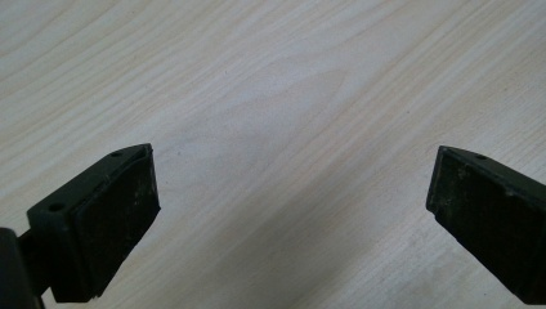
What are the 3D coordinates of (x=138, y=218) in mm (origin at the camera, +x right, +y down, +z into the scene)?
(-40, 19, 82)

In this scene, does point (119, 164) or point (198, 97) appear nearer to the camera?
point (119, 164)

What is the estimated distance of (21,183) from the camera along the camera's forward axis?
0.145 meters

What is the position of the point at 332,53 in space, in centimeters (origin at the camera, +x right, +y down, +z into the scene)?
(3.3, -5.6, 15.3)

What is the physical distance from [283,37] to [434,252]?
0.134 metres

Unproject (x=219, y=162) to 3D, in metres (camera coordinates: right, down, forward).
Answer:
(-0.027, 0.004, 0.143)

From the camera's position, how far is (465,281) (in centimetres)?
12.8

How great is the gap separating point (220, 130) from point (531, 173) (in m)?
0.156

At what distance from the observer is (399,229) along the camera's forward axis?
0.133 metres

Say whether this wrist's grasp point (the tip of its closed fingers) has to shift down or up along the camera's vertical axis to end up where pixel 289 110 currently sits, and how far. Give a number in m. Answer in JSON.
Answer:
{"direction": "up", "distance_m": 0.025}

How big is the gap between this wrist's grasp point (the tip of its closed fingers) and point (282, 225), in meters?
0.041

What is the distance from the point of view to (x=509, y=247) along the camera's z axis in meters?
0.066

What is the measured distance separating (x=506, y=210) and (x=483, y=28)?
13.4cm

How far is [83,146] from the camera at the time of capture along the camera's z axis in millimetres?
147

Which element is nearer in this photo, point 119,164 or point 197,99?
point 119,164

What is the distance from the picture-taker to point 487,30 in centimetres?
15.3

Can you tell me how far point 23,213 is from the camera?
0.141 metres

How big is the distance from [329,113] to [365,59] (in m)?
0.037

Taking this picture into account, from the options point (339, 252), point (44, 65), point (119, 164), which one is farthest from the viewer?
point (44, 65)

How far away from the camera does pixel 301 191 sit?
13.9 centimetres

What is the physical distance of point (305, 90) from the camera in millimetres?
149

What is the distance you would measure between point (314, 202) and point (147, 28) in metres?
0.136

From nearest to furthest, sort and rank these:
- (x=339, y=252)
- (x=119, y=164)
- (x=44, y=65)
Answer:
(x=119, y=164) → (x=339, y=252) → (x=44, y=65)

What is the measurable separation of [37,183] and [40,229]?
11.4cm

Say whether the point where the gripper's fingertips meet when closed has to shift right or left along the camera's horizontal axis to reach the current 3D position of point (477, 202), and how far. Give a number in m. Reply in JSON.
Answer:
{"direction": "right", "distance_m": 0.045}

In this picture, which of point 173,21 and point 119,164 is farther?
point 173,21

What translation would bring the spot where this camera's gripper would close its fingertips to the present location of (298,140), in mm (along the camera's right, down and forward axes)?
(3, -9, 32)
